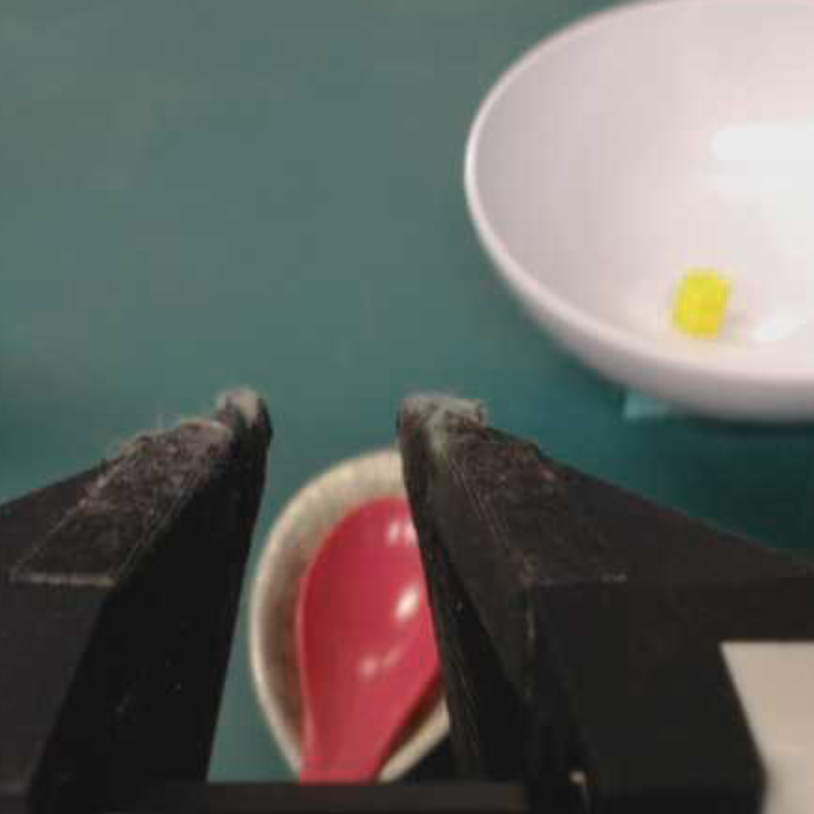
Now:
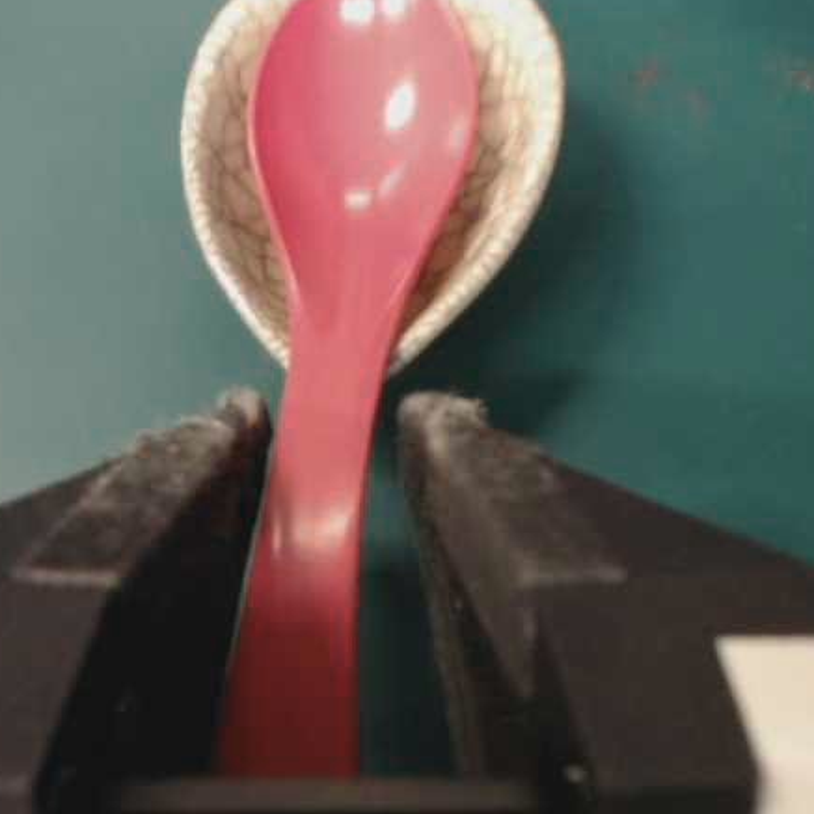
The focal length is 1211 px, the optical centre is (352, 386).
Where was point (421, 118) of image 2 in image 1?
[412, 608]
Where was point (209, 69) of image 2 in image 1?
[275, 554]
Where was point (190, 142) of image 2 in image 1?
[256, 608]
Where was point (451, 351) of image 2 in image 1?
[432, 770]
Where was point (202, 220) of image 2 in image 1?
[257, 668]
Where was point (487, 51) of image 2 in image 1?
hidden
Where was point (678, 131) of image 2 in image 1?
hidden
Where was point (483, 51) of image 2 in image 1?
hidden
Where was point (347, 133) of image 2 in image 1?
[361, 613]
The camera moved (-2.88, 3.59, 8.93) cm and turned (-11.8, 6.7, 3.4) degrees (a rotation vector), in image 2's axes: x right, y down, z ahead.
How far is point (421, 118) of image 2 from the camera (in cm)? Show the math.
In image 1: (412, 608)
Lens distortion: small
Corrected for the turn = (412, 608) rotated by (11.8, -6.7, -3.4) degrees = (275, 356)
Shift in y = 356 - 118 = 238 px
Pixels from centre = 356 - 386 = -30 px
Depth = (focal length × move down - pixels from centre × move ahead) / shift = (1211 × 3.59 - (-30) × 8.93) / 238 = (4347.49 - (-267.9)) / 238 = 4615.39 / 238 = 19.4 cm
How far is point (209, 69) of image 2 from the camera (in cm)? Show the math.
In image 1: (275, 554)
Lens distortion: small
Corrected for the turn = (275, 554) rotated by (11.8, -6.7, -3.4) degrees = (135, 312)
Shift in y = 312 - 69 = 243 px
Pixels from centre = 312 - 386 = -74 px
Depth = (focal length × move down - pixels from centre × move ahead) / shift = (1211 × 3.59 - (-74) × 8.93) / 243 = (4347.49 - (-660.82)) / 243 = 5008.31 / 243 = 20.6 cm
